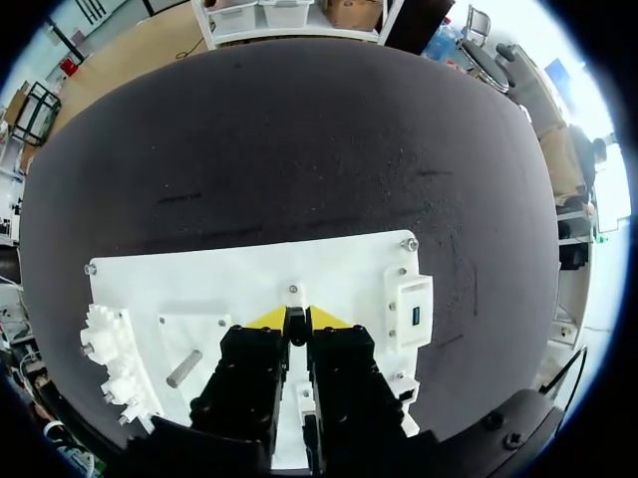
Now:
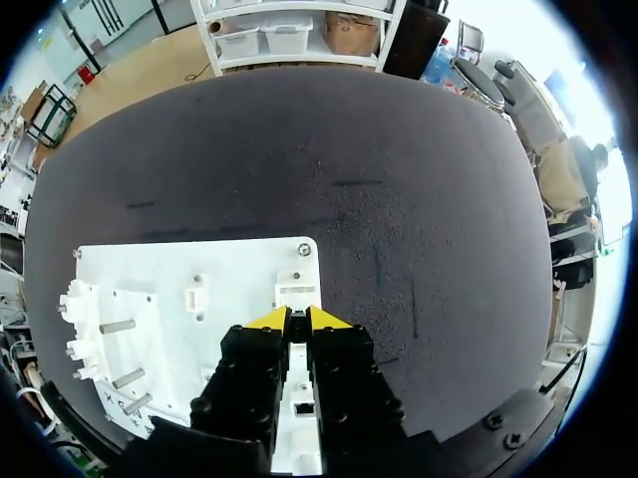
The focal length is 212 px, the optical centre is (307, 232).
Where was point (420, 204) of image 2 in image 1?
[478, 196]
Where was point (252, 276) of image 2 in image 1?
[355, 278]
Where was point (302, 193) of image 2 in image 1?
[391, 183]
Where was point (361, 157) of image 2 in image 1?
[433, 147]
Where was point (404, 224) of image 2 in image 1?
[469, 215]
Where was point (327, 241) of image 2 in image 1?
[417, 233]
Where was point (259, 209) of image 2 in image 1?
[350, 200]
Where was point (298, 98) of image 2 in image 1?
[362, 75]
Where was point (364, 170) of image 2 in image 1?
[437, 161]
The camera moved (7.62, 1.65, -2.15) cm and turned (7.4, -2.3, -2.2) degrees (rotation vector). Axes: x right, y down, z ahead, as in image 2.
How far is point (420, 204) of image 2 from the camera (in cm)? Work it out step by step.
In image 1: (478, 196)
Lens distortion: too large to triangulate
Depth ≈ 17.8 cm
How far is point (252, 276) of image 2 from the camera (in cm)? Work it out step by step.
In image 1: (355, 278)
Lens distortion: small
With the camera's turn undone = (355, 278) rotated by (-7.4, 2.3, 2.2) degrees = (364, 310)
Parallax in x = 364 - 252 = 112 px
Pixels from centre = 364 - 307 = 57 px
Depth = (focal length · move right - pixels from centre · move ahead) / parallax = (212 · 7.62 - 57 · (-2.15)) / 112 = (1615.44 - (-122.55)) / 112 = 1737.99 / 112 = 15.5 cm
